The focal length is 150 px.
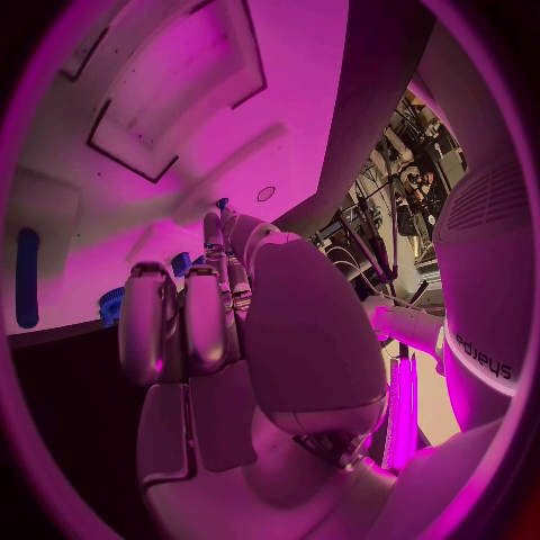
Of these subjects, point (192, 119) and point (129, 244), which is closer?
point (192, 119)

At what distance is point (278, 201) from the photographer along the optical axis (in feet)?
0.665

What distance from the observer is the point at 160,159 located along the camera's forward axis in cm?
5.3

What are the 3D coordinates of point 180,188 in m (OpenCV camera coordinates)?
(-0.064, -0.048, 0.097)

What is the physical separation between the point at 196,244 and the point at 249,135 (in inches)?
4.75

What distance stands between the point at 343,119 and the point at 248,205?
0.428ft

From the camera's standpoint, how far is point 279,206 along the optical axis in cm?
21.7

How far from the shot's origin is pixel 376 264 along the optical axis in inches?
22.17

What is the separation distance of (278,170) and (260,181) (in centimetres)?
2.1

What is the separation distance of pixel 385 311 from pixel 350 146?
435 millimetres

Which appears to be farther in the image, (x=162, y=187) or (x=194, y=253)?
(x=194, y=253)

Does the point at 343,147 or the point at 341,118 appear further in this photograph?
the point at 343,147

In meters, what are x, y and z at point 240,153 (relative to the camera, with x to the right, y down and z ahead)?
(-0.019, -0.068, 0.099)

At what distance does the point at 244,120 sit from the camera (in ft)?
0.256

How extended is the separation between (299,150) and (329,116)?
39mm

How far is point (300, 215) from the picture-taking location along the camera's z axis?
32.6 cm

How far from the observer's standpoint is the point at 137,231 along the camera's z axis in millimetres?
100

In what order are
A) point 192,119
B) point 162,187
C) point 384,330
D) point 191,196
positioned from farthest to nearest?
point 384,330 > point 191,196 > point 162,187 > point 192,119

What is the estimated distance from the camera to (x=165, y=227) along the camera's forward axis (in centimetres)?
11.9

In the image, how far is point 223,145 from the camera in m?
0.087

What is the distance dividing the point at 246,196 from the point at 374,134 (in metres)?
0.208

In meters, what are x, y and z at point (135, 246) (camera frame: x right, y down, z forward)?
(-0.123, -0.017, 0.111)

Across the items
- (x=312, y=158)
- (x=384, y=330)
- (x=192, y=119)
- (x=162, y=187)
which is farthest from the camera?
(x=384, y=330)
